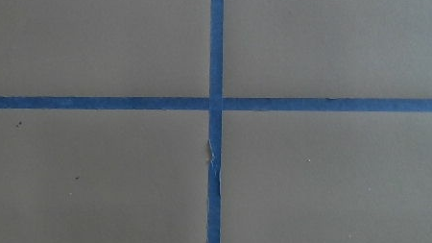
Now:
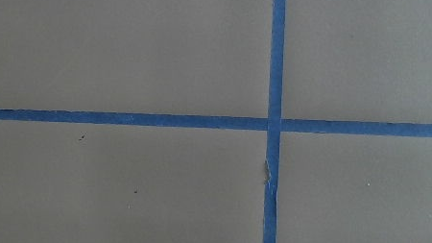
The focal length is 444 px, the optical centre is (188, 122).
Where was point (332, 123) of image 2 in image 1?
[273, 100]
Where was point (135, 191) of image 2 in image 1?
[76, 177]
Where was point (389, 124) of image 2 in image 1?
[328, 99]
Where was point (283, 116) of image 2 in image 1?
[224, 95]
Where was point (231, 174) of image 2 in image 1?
[174, 155]
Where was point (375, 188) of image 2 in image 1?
[316, 164]
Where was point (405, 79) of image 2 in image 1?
[343, 54]
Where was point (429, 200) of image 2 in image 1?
[368, 173]
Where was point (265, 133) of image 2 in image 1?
[207, 112]
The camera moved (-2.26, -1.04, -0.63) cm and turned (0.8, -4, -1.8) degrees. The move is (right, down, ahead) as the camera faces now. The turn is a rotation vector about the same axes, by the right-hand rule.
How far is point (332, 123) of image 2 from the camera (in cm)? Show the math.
In image 1: (273, 100)
Lens distortion: small
With the camera's turn undone = (273, 100) rotated by (-0.8, 4, 1.8) degrees = (306, 109)
Shift in x = 306 - 332 = -26 px
Pixels from centre = 306 - 188 = 118 px
Depth = (focal length * move right - pixels from centre * move ahead) / shift = (444 * (-2.26) - 118 * (-0.63)) / (-26) = (-1003.44 - (-74.34)) / (-26) = -929.1 / (-26) = 35.7 cm
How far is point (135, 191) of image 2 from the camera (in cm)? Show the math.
In image 1: (76, 177)
Lens distortion: small
With the camera's turn undone = (76, 177) rotated by (-0.8, 4, 1.8) degrees = (107, 179)
Shift in x = 107 - 135 = -28 px
Pixels from centre = 107 - 188 = -81 px
Depth = (focal length * move right - pixels from centre * move ahead) / shift = (444 * (-2.26) - (-81) * (-0.63)) / (-28) = (-1003.44 - 51.03) / (-28) = -1054.47 / (-28) = 37.7 cm
